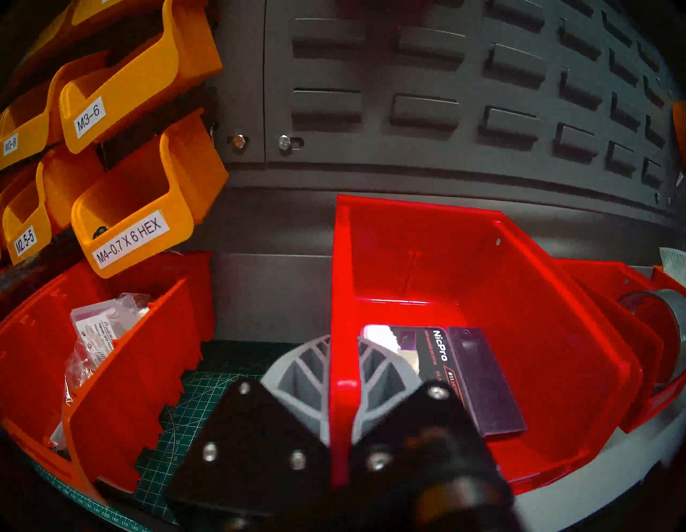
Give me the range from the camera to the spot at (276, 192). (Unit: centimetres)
20.8 cm.
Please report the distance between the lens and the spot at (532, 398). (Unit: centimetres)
11.6 cm.
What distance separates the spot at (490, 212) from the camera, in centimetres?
16.2 cm.
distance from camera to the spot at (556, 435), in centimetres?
9.6 cm.
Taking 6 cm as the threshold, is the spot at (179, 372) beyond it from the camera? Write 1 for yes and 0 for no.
1
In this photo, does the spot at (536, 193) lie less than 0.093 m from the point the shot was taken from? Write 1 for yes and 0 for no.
0
